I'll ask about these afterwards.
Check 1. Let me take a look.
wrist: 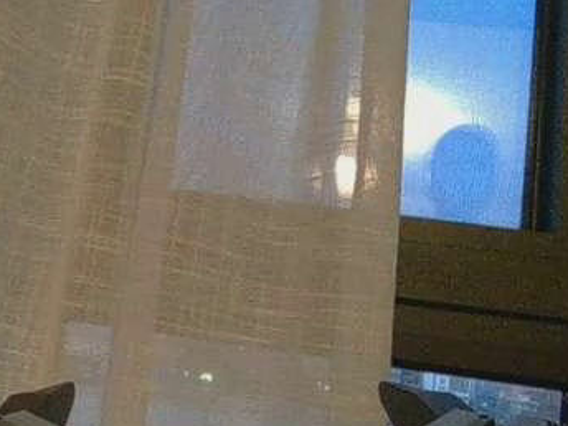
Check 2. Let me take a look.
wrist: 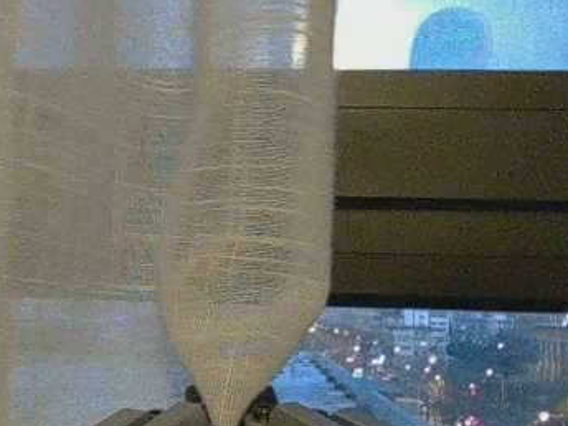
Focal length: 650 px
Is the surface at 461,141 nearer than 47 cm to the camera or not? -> Yes
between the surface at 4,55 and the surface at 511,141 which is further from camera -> surface at 511,141
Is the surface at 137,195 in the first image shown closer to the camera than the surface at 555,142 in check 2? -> No
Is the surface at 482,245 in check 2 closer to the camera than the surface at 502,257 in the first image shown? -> Yes
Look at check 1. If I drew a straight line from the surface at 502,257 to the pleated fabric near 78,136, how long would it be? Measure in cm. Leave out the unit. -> 33.0
